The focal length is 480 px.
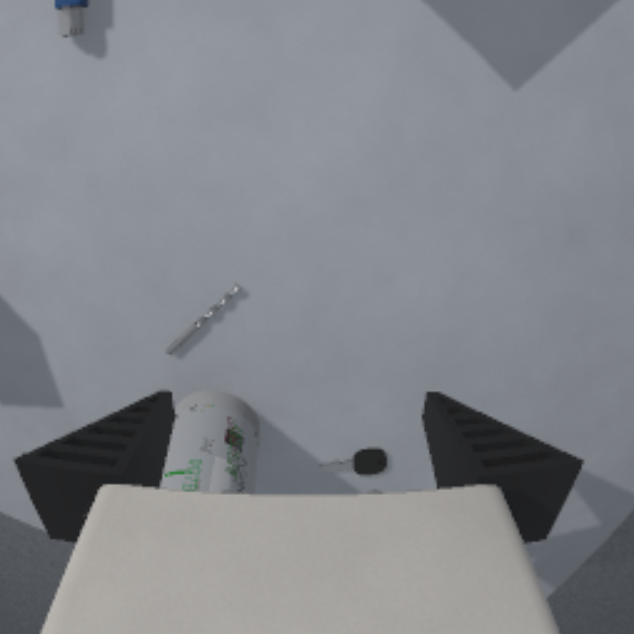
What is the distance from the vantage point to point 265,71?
21.2 cm

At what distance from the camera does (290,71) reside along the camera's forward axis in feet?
0.698

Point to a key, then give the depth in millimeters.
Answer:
[360, 463], 324 millimeters

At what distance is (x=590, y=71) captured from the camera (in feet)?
0.705

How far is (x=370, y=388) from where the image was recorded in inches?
11.77

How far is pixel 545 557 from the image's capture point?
16.31 inches

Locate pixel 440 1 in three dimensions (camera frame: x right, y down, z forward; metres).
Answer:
(0.064, -0.154, 0.198)

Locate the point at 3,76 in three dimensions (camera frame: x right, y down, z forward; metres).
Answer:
(-0.171, -0.127, 0.200)

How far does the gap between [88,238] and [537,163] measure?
0.254 m

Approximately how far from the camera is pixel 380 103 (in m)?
0.222

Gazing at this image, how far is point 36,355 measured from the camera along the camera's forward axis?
0.920 ft

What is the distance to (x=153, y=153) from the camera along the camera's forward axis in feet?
0.746
